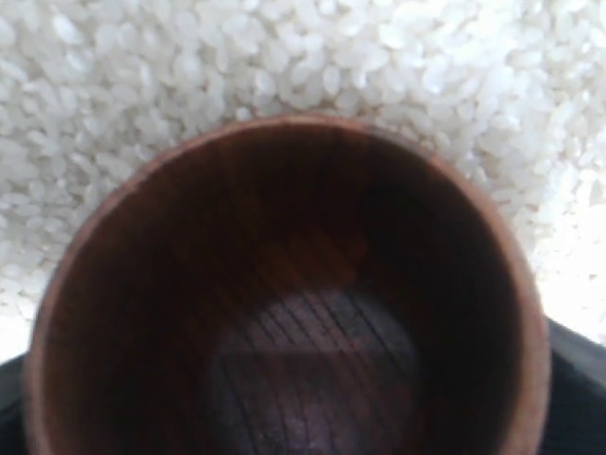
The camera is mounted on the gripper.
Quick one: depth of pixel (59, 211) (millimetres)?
97 millimetres

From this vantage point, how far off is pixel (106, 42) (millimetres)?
77 millimetres

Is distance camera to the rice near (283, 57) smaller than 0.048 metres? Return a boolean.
false

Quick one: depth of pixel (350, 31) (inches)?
3.0 inches

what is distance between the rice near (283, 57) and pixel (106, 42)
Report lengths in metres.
0.029 metres

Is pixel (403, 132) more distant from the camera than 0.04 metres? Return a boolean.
true

